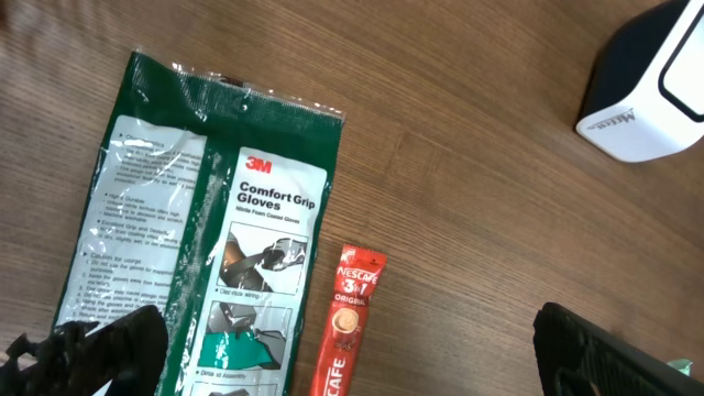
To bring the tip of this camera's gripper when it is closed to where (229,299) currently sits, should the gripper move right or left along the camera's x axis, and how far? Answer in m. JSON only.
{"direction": "left", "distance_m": 0.073}

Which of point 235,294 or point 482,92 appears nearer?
point 235,294

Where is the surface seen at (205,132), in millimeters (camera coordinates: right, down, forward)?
(-91, -41, 217)

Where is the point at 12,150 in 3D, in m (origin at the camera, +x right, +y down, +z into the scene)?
(-0.187, -0.027, 0.194)

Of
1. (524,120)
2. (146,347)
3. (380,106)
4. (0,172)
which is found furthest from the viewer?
(524,120)

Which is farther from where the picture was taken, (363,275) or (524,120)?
(524,120)

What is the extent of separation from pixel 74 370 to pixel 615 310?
1.379 ft

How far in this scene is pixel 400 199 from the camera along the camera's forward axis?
27.1cm

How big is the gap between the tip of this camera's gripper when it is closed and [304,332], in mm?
160

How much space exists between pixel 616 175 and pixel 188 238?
15.39 inches

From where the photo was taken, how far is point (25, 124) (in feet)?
0.643

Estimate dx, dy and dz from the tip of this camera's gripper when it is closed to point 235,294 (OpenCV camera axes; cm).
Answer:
(-6.9, 2.3, 11.8)

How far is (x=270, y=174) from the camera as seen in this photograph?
225 millimetres

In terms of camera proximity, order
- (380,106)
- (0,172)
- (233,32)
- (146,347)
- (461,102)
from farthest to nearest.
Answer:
(461,102) → (380,106) → (233,32) → (0,172) → (146,347)

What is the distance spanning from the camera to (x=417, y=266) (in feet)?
0.896

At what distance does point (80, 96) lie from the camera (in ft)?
0.674

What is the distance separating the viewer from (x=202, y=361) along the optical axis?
205 millimetres

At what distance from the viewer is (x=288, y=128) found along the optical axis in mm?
240

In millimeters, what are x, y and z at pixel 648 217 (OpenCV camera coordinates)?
(306, 18, 366)

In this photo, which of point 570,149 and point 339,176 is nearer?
point 339,176

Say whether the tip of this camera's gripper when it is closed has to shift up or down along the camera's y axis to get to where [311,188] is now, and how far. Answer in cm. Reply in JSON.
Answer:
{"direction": "up", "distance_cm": 4.1}

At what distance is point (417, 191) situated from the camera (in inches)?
10.88

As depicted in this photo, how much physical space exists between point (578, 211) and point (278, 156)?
281mm

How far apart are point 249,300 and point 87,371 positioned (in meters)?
0.152

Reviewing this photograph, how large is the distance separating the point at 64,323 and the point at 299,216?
137 millimetres

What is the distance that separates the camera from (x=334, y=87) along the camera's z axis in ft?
0.849

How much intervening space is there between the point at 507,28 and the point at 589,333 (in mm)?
314
